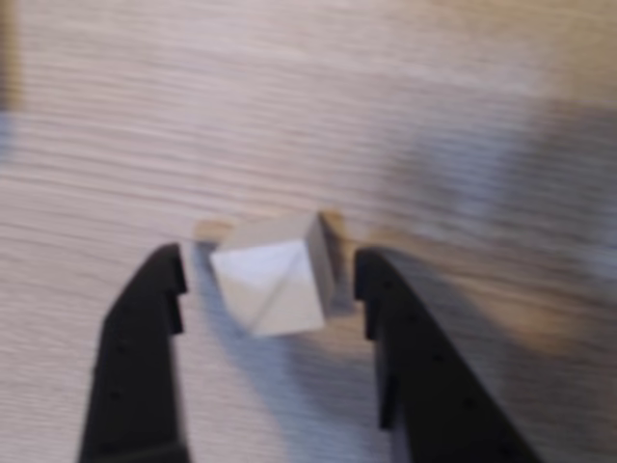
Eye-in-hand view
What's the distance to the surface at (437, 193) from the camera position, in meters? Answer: 0.132 m
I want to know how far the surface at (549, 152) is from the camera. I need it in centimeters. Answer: 12.3 cm
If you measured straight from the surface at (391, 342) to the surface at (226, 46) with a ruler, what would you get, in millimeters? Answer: 98 mm
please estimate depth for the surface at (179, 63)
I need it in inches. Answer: 5.1 in
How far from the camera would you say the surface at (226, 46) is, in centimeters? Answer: 12.7 cm
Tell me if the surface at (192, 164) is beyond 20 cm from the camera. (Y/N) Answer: N
